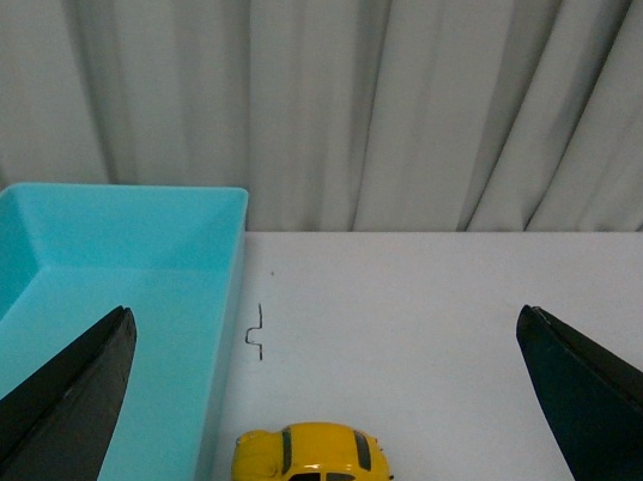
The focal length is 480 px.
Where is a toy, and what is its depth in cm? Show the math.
Pixel: (309, 455)
Endpoints: (234, 456), (383, 456)
Span in the image = 383 - 234 = 149 px
Physical span ≈ 10.0 cm
Distance = focal length * physical span / span in the image = 480 * 10.0 / 149 = 32.2 cm
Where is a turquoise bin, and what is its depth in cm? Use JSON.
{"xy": [56, 254], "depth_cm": 51.4}
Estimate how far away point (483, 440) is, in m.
0.359
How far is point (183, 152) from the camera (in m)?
0.513
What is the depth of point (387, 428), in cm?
36.5
